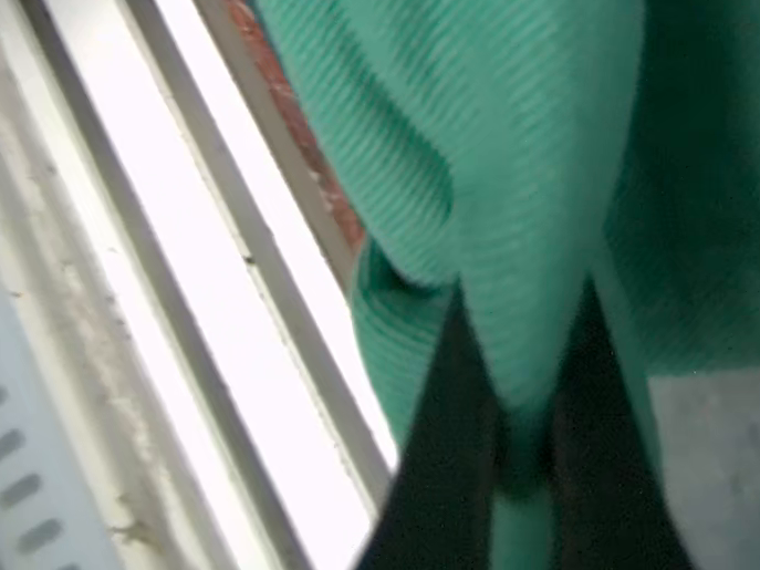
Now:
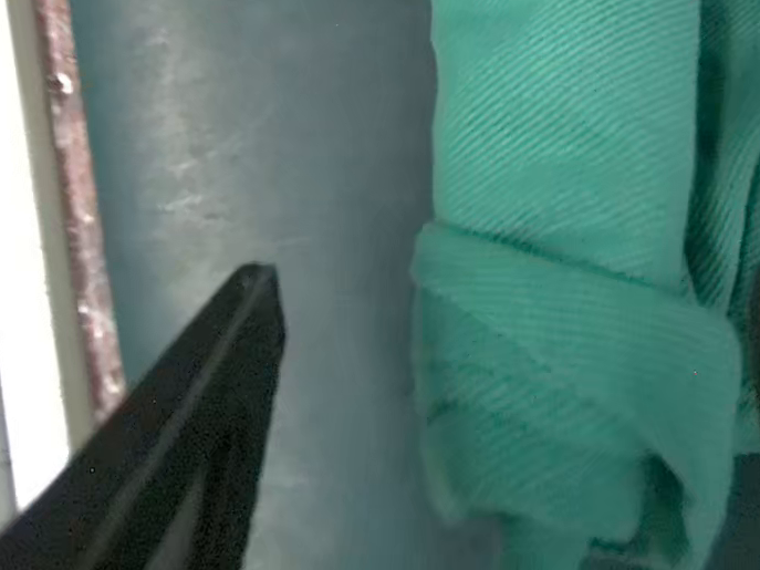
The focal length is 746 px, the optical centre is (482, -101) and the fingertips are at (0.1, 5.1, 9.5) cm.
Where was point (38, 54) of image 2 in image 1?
[273, 107]
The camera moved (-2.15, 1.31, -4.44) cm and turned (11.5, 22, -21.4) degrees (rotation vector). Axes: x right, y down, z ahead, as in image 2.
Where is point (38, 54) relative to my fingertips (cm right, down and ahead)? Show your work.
In image 1: (273, 107)
Lens distortion: small
Without the rotation = (273, 107) rotated by (-11.5, -22, 21.4) degrees = (-248, 165)
Shift in x = -248 − 38 = -286 px
Pixels from centre = -248 − 482 = -730 px
Depth = (focal length × move right − pixels from centre × move ahead) / shift = (746 × (-2.15) − (-730) × (-4.44)) / (-286) = (-1603.9 − 3241.2) / (-286) = -4845.1 / (-286) = 16.9 cm
Right of the camera ≈ -10.1 cm
Down from the camera ≈ 3.3 cm
From the fingertips = (right, down, depth) − fingertips = (-10.1, 3.3, 16.9) − (0.1, 5.1, 9.5) = (-10.2, -1.8, 7.4) cm
Is that point where the fingertips would close? no
